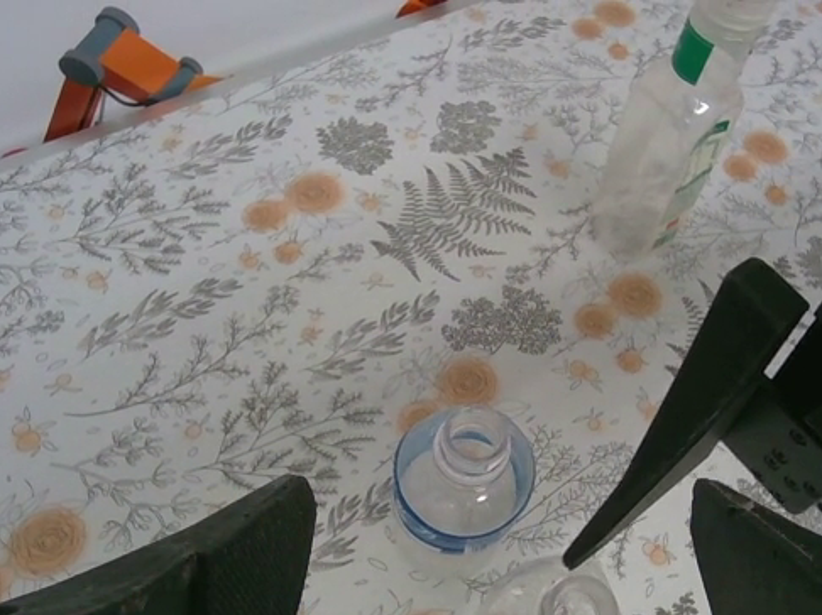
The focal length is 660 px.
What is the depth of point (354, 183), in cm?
50.6
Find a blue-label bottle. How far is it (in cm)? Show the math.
Position in the image: (464, 485)
Opposite edges: (394, 490), (531, 490)
Size in the image = 531 - 394 = 137 px
Physical size ≈ 6.0 cm
Distance from the camera = focal length · physical size / size in the image = 660 · 6.0 / 137 = 28.9 cm
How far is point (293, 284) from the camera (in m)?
0.461
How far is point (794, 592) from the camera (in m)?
0.094
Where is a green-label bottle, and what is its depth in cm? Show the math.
Position in the image: (662, 152)
Opposite edges: (626, 102), (727, 139)
Size in the image = √((727 - 626)² + (139 - 102)²) = 108 px
Physical size ≈ 6.9 cm
Distance from the camera = focal length · physical size / size in the image = 660 · 6.9 / 108 = 42.2 cm
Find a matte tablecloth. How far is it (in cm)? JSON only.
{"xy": [213, 254], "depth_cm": 46.4}
